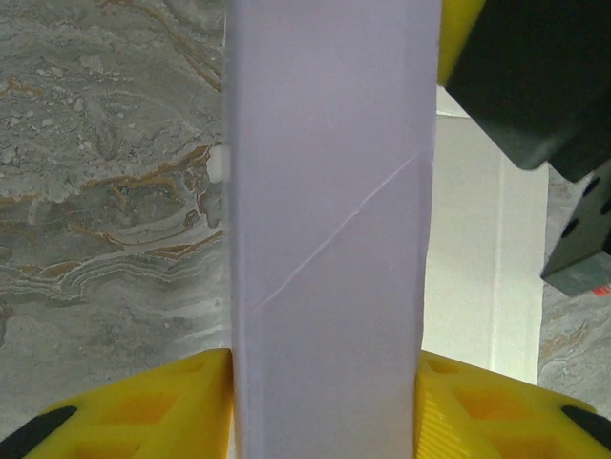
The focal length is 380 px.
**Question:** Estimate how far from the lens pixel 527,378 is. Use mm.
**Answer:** 269

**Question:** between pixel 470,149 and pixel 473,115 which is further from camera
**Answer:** pixel 470,149

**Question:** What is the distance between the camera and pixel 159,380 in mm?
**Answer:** 74

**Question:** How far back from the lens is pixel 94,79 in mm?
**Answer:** 177

